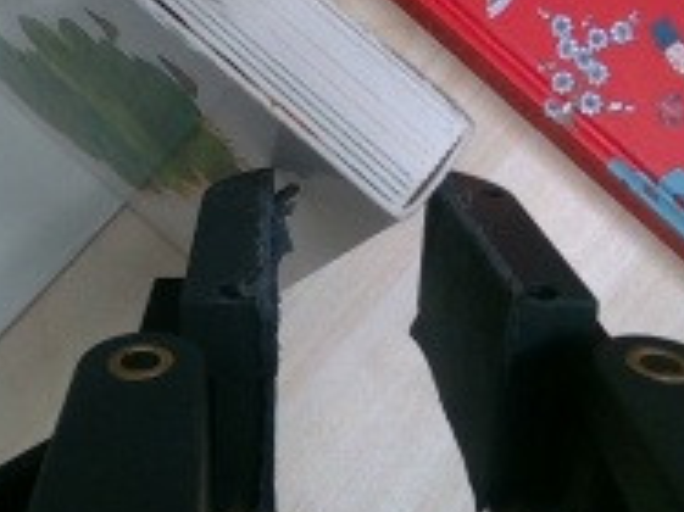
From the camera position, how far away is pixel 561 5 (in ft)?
0.776

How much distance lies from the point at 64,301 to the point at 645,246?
168mm

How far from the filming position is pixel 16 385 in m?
0.199

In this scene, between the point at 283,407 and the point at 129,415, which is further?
the point at 283,407

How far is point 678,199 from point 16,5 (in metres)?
0.187

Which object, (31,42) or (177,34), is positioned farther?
(31,42)

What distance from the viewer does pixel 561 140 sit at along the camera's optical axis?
0.237 meters

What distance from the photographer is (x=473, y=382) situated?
0.087 metres

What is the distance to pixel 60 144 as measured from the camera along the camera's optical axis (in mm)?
206

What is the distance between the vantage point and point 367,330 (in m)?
0.222

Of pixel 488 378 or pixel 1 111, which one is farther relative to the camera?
pixel 1 111

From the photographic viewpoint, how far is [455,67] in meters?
0.238

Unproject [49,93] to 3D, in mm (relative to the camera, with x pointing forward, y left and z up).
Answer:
(176, 68, 37)

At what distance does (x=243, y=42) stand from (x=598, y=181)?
16.2 centimetres

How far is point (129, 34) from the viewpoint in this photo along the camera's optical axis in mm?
117

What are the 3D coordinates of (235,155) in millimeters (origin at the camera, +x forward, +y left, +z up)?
(128, 18, 17)

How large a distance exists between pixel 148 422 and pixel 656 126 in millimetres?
211
